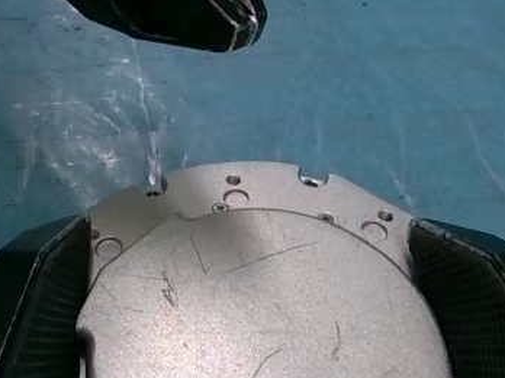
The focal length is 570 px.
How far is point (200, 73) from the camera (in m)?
0.206
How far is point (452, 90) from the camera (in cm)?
21.4
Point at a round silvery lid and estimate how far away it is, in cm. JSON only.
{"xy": [269, 374], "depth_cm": 7.9}
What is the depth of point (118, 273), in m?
0.092
